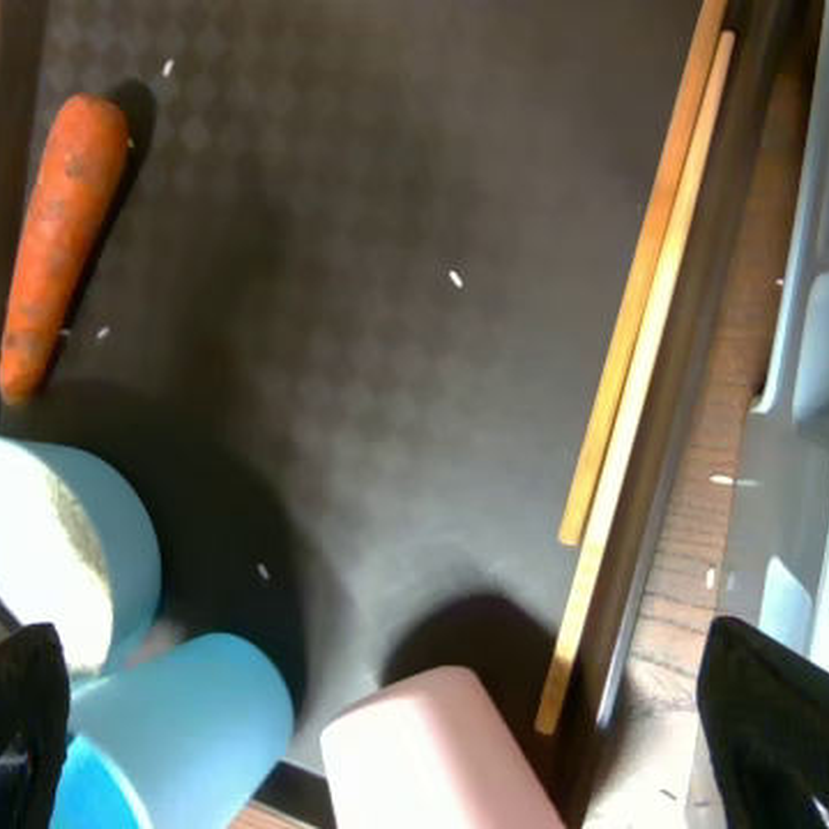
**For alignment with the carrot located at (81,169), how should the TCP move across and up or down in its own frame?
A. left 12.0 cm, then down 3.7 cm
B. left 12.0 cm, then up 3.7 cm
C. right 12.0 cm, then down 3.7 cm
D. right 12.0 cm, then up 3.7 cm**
B

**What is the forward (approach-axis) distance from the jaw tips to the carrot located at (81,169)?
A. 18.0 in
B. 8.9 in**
B

